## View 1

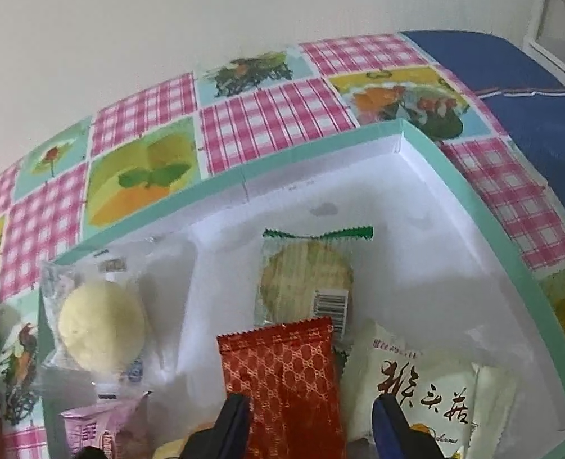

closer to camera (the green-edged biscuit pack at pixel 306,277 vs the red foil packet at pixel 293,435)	The red foil packet.
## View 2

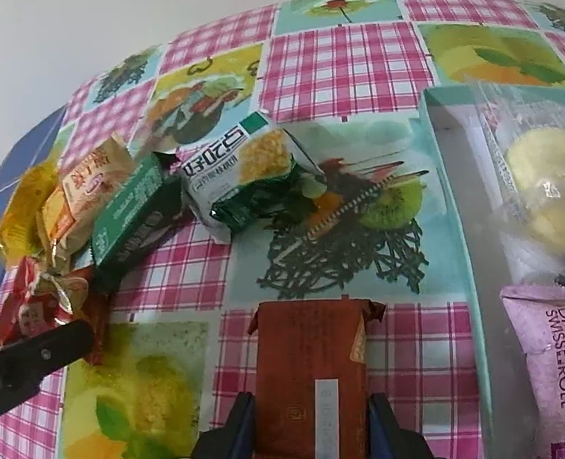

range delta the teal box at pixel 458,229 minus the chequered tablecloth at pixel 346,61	-12 centimeters.
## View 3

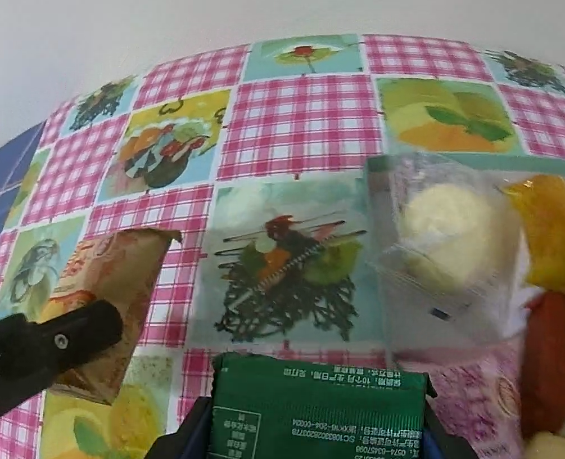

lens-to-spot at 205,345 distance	19 centimeters.
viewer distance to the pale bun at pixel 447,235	15 centimeters.
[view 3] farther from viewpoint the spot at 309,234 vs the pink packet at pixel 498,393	The spot at 309,234.
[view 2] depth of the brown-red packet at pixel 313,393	10 centimeters.
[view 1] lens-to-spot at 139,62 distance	34 centimeters.
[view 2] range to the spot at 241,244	18 centimeters.
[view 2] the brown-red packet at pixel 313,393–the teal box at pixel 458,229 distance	8 centimeters.
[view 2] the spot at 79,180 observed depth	22 centimeters.
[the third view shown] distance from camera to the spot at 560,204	13 centimeters.
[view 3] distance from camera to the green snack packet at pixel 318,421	9 centimeters.
